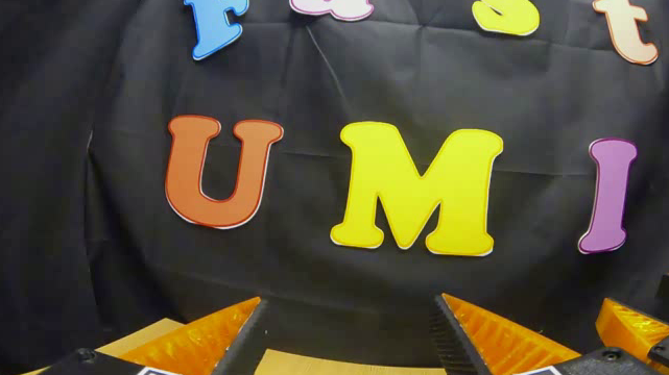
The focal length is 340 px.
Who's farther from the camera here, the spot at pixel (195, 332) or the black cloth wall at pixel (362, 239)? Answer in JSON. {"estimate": "black cloth wall at pixel (362, 239)"}
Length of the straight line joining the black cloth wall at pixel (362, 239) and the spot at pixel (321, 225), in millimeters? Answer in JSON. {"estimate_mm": 86}
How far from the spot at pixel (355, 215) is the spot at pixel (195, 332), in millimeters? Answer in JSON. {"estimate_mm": 533}
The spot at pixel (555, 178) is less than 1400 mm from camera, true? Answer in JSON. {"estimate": true}
